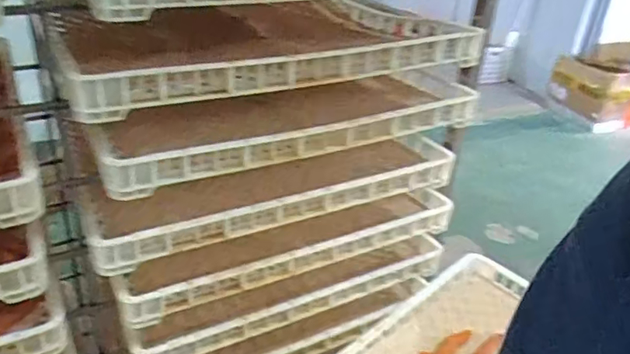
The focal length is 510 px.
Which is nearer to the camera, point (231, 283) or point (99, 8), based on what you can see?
point (99, 8)

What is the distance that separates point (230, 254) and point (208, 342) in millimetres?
160

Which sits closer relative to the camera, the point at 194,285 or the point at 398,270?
the point at 194,285

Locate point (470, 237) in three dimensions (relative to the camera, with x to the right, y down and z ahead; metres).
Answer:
(0.625, 0.241, 2.141)

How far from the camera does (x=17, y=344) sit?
2.357ft

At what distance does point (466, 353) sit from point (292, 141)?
495mm

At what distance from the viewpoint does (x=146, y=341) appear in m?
0.912

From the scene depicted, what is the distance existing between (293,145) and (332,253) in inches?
9.95

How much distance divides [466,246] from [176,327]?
4.756 ft

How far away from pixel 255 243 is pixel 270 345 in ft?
0.934

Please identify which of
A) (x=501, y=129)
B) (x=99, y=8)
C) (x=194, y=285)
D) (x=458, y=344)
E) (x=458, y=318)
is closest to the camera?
(x=99, y=8)

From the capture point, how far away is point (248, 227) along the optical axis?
84.1 centimetres

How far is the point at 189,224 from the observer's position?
2.525ft

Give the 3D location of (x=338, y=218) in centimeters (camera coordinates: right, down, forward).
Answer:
(4.4, 7.9, 99.6)

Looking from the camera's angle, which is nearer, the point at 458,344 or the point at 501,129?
the point at 458,344

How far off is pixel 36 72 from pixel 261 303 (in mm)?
667

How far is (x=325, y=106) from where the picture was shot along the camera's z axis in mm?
1033

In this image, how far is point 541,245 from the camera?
2.197 metres

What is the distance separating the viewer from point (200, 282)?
0.839m

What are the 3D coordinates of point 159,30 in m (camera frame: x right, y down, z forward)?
(-0.288, -0.272, 0.924)

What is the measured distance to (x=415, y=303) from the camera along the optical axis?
3.311 feet

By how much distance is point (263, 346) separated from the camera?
1094 millimetres

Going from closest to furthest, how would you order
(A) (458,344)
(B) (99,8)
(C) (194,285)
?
1. (B) (99,8)
2. (C) (194,285)
3. (A) (458,344)
